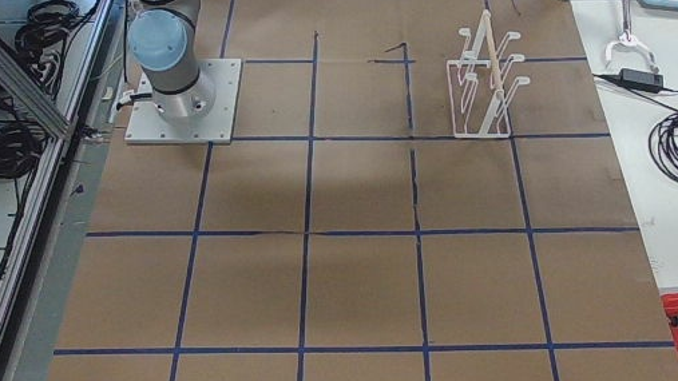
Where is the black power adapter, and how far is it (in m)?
(650, 80), 1.330 m
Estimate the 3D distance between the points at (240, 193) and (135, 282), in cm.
27.9
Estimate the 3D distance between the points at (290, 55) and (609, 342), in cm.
98.0
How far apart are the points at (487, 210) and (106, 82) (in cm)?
195.5
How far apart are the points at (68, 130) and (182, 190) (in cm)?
119.9
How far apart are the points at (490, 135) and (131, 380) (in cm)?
91.1
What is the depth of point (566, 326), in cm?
95.9
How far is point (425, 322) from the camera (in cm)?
96.9
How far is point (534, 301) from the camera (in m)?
0.985
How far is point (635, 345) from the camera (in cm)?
94.1
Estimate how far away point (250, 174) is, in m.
1.135
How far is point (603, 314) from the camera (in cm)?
97.5
